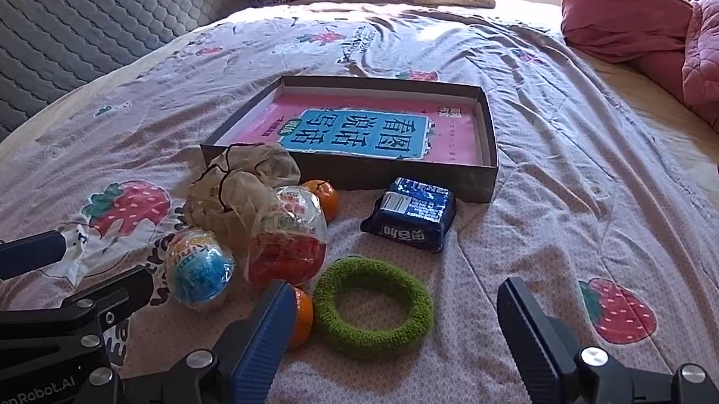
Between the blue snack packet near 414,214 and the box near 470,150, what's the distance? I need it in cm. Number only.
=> 15.3
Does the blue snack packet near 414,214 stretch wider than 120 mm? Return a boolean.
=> False
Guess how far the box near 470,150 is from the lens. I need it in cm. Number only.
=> 40.0
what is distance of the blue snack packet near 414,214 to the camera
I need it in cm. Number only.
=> 27.7
